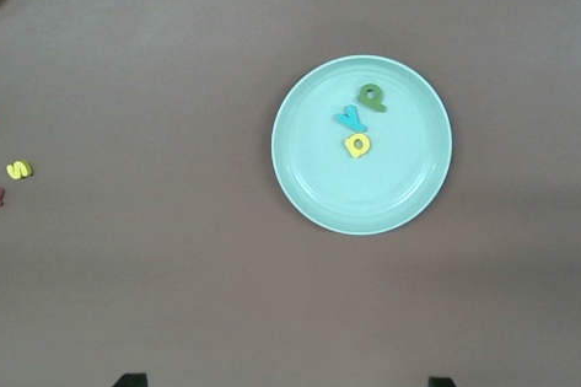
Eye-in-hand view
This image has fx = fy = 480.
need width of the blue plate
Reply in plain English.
About 0.198 metres.
